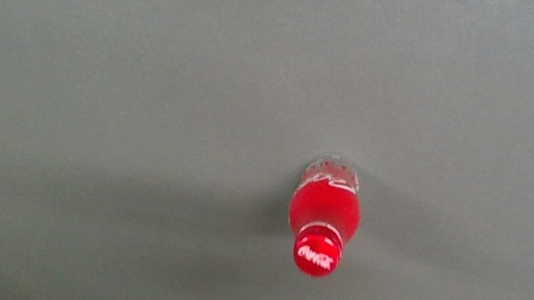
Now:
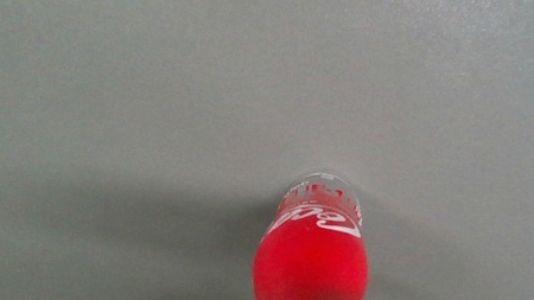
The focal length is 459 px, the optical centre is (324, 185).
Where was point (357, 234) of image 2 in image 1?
[352, 190]
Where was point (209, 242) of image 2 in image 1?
[252, 203]
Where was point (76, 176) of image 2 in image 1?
[161, 155]
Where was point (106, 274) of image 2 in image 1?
[179, 225]
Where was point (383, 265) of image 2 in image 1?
[374, 220]
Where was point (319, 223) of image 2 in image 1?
[329, 182]
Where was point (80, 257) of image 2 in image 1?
[161, 213]
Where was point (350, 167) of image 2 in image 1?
[351, 151]
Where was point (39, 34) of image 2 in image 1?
[139, 58]
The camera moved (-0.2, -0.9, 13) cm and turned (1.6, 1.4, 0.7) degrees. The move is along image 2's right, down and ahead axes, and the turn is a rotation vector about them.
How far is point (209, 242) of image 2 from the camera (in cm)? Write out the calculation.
Match in image 1: (252, 203)
Lens distortion: small
Without the rotation = (252, 203) rotated by (-1.6, -1.4, -0.7) degrees = (241, 217)
Shift in x = 241 - 209 = 32 px
Pixels from centre = 241 - 324 = -83 px
Depth = (focal length · move right - pixels from centre · move ahead) / shift = (459 · (-0.2) - (-83) · 13) / 32 = (-91.8 - (-1079)) / 32 = 987.2 / 32 = 30.9 cm
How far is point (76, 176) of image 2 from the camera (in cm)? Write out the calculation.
Match in image 1: (161, 155)
Lens distortion: small
Without the rotation = (161, 155) rotated by (-1.6, -1.4, -0.7) degrees = (148, 170)
Shift in x = 148 - 76 = 72 px
Pixels from centre = 148 - 324 = -176 px
Depth = (focal length · move right - pixels from centre · move ahead) / shift = (459 · (-0.2) - (-176) · 13) / 72 = (-91.8 - (-2288)) / 72 = 2196.2 / 72 = 30.5 cm
